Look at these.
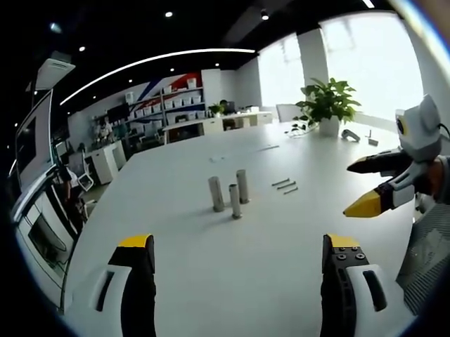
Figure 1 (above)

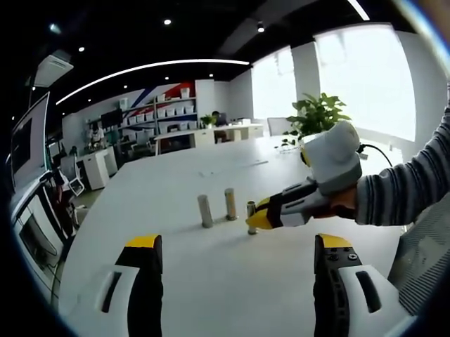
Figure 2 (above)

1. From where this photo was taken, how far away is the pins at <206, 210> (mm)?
About 265 millimeters.
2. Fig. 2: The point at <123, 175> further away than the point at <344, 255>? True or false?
True.
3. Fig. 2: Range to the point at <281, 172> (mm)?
About 517 millimeters.
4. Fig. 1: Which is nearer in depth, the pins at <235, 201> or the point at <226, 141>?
Going with the pins at <235, 201>.
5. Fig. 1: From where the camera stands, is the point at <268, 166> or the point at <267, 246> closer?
The point at <267, 246>, it seems.
